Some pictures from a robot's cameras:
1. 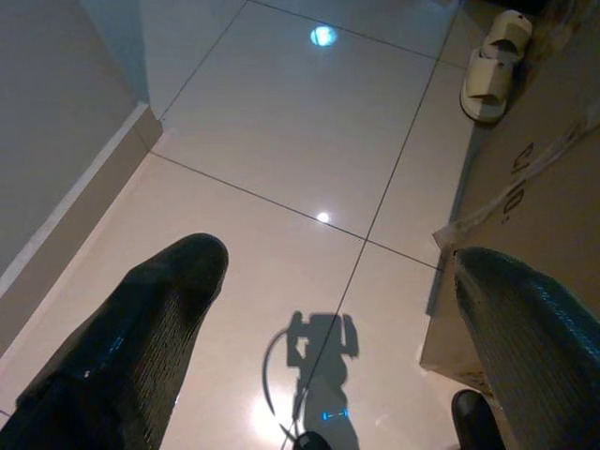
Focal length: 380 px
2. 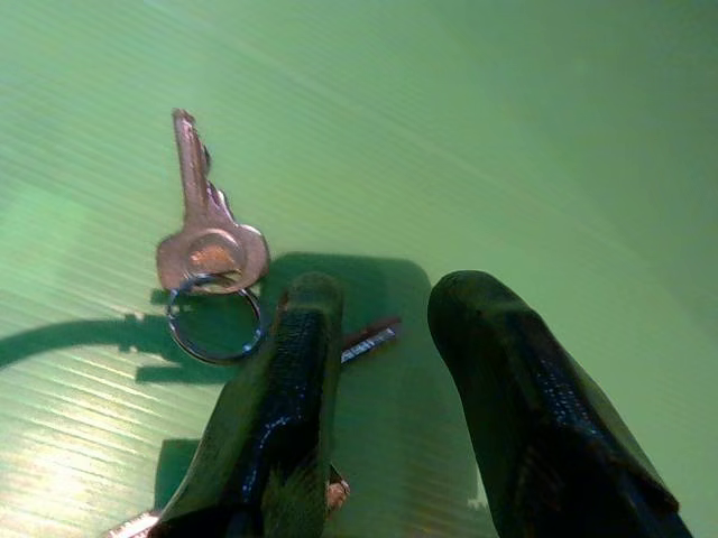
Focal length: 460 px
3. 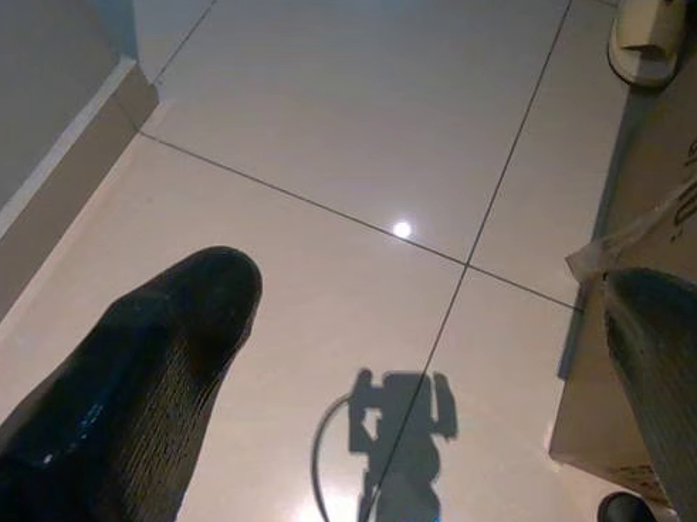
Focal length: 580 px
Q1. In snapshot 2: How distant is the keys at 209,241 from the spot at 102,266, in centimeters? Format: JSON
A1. {"value_cm": 2.6}

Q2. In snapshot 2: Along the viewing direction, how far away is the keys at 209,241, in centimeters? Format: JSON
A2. {"value_cm": 11.5}

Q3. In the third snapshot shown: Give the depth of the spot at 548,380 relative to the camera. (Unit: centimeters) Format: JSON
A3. {"value_cm": 74.7}

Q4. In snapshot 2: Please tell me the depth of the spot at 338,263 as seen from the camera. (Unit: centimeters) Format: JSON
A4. {"value_cm": 13.2}

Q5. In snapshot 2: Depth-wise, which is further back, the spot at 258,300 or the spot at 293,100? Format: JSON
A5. {"value": "spot at 293,100"}

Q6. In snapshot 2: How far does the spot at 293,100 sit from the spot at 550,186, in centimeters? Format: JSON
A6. {"value_cm": 9.8}

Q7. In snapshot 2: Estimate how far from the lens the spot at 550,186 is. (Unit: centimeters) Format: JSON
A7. {"value_cm": 16.9}

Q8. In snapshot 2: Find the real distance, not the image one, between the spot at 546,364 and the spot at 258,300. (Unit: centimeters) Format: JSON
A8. {"value_cm": 7.7}

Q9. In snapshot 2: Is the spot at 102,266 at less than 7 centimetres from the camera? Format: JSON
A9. {"value": false}

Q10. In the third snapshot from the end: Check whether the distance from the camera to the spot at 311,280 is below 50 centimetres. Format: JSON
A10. {"value": false}

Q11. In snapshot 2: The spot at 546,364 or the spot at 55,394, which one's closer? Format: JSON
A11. {"value": "spot at 546,364"}

